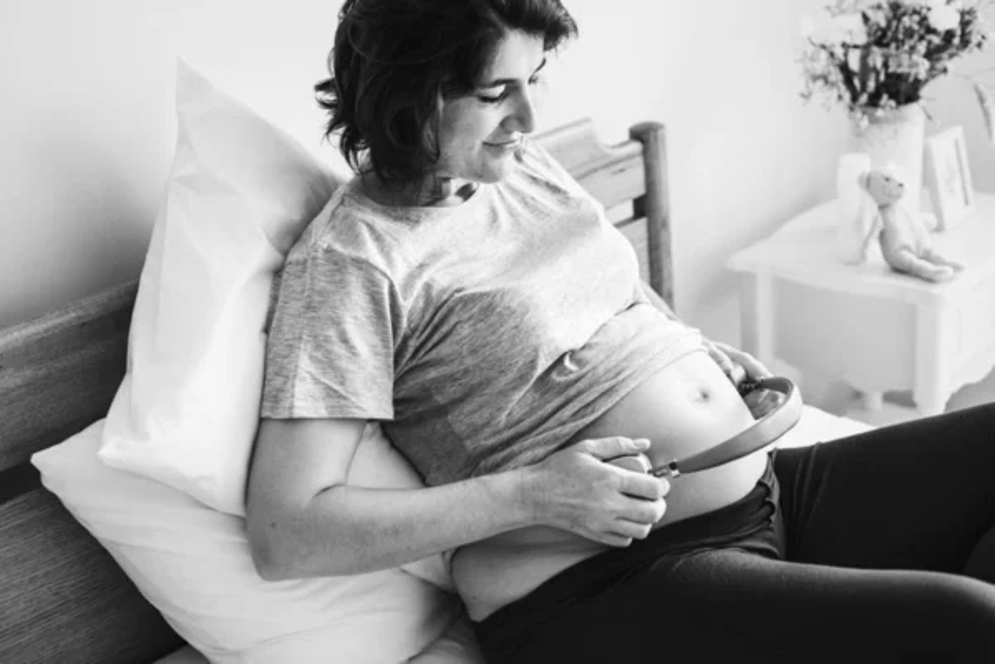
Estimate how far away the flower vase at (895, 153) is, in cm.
216.8
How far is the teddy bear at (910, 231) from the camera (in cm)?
200.6
